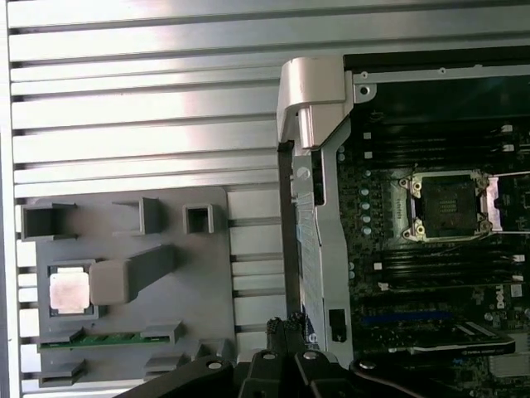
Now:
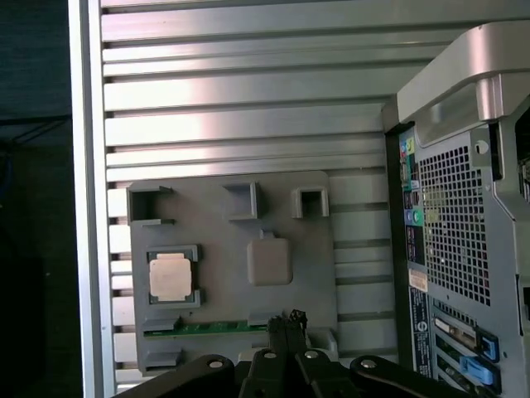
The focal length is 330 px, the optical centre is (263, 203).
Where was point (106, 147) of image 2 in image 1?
[14, 164]
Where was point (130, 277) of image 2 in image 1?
[35, 290]
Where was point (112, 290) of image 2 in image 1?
[19, 303]
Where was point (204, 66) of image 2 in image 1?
[107, 86]
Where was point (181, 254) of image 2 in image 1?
[80, 268]
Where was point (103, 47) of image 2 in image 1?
[11, 67]
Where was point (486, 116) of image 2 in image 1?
[305, 144]
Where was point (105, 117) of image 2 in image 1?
[13, 135]
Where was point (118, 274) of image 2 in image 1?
[25, 287]
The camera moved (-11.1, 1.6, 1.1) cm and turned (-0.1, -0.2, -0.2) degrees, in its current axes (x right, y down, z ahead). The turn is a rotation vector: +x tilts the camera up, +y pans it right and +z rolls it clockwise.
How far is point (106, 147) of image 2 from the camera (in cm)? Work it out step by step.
In image 1: (14, 164)
Lens distortion: small
With the camera's turn undone = (14, 164) rotated by (0.1, 0.2, 0.2) degrees = (16, 163)
Parallax in x = 16 - 106 = -90 px
Pixels from centre = 16 - 263 = -247 px
Depth = (focal length · move right - pixels from centre · move ahead) / parallax = (330 · (-11.1) - (-247) · 1.1) / (-90) = (-3663 - (-271.7)) / (-90) = -3391.3 / (-90) = 37.7 cm
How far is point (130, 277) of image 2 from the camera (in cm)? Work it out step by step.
In image 1: (35, 290)
Lens distortion: small
With the camera's turn undone = (35, 290) rotated by (0.1, 0.2, 0.2) degrees = (37, 288)
Parallax in x = 37 - 130 = -93 px
Pixels from centre = 37 - 263 = -226 px
Depth = (focal length · move right - pixels from centre · move ahead) / parallax = (330 · (-11.1) - (-226) · 1.1) / (-93) = (-3663 - (-248.6)) / (-93) = -3414.4 / (-93) = 36.7 cm
